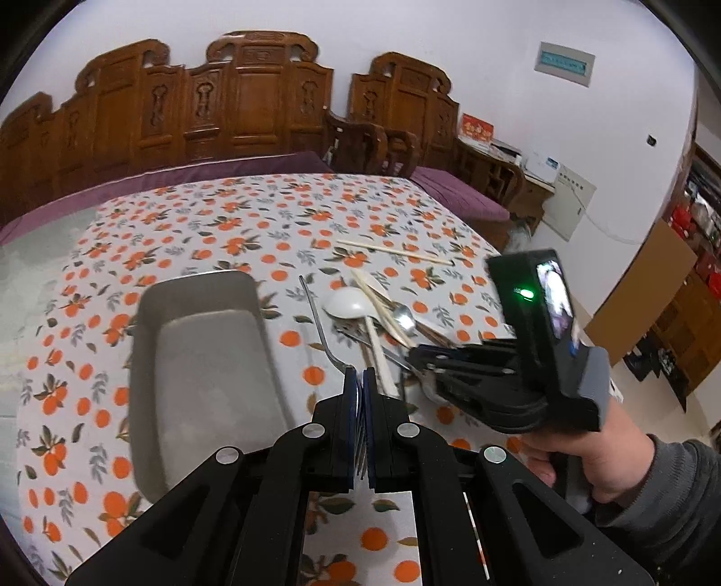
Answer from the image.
Q: Can you estimate how far the spot at pixel 494,218 is from the spot at pixel 235,444?
(A) 258 cm
(B) 530 cm
(C) 1088 cm
(D) 126 cm
A: (D)
Q: What's the depth of the spot at pixel 475,120 in this frame?
(A) 69 cm
(B) 136 cm
A: (B)
Q: Does the camera see the spot at pixel 448,361 at a greater distance than the spot at pixel 578,286?
(A) No
(B) Yes
A: (A)
Q: Give the depth of the spot at pixel 494,218 relative to the camera.
(A) 110 cm
(B) 195 cm
A: (A)
